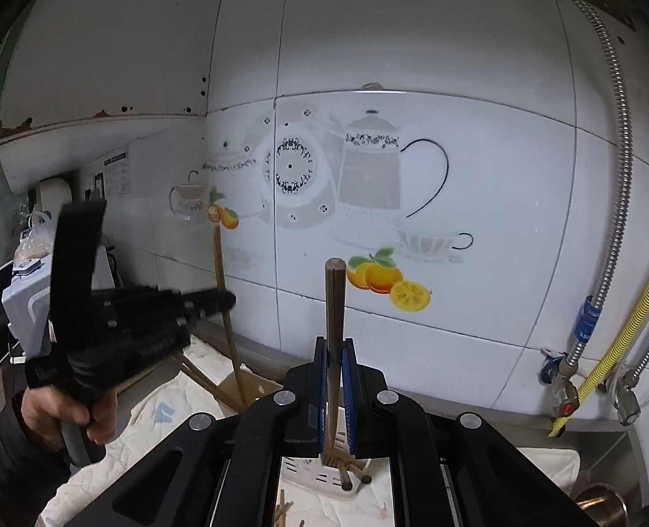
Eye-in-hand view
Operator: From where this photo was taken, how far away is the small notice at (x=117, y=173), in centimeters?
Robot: 47.9 centimeters
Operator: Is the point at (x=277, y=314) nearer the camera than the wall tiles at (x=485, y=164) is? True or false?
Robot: False
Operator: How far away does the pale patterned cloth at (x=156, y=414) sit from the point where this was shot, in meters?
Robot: 0.351 meters
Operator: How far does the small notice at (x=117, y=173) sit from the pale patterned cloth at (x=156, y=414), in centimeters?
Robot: 53.5 centimeters
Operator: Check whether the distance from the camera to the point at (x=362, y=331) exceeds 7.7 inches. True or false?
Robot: True
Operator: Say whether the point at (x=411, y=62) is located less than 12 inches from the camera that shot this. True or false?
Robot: True
